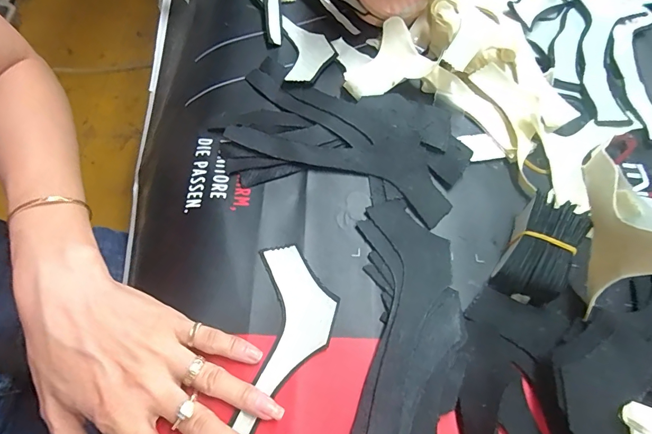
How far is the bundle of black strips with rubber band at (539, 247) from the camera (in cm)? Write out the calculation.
Edges: (570, 203), (527, 302)
True size ≈ 7.9 cm
Size in pixels = sqrt((570 - 527)^2 + (302 - 203)^2) = 108 px
Focal length ≈ 400 px
Distance = focal length * true size / size in pixels = 400 * 7.9 / 108 = 29.3 cm
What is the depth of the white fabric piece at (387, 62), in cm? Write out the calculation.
Edges: (352, 95), (435, 61)
True size ≈ 8.5 cm
Size in pixels = sqrt((435 - 352)^2 + (95 - 61)^2) = 90 px
Distance = focal length * true size / size in pixels = 400 * 8.5 / 90 = 37.8 cm
